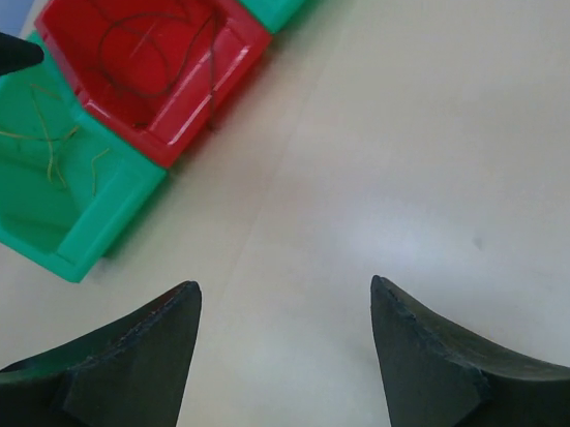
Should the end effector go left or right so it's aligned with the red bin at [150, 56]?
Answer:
Hmm, left.
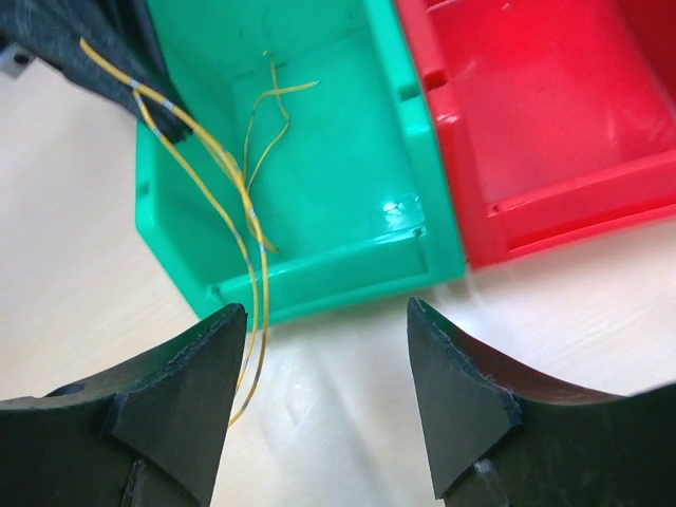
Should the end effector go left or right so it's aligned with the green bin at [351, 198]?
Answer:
Hmm, right.
